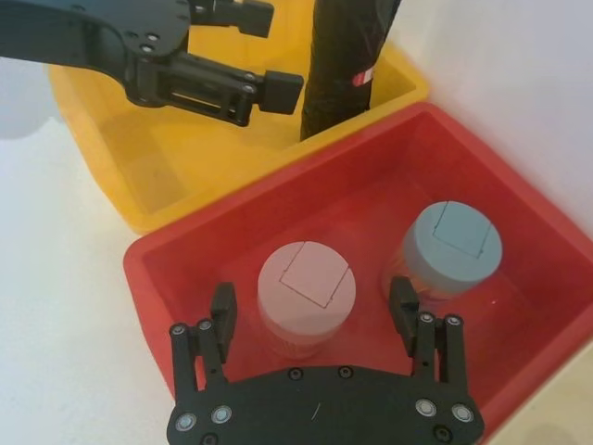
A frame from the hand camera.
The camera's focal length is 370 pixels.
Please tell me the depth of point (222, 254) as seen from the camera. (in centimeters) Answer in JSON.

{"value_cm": 25.4}

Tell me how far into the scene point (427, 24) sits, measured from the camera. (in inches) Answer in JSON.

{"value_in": 10.8}

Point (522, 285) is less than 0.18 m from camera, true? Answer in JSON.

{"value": false}

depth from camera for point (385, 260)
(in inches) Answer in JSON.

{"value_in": 11.0}

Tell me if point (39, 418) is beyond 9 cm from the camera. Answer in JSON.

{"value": true}

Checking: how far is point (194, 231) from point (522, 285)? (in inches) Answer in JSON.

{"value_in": 9.2}

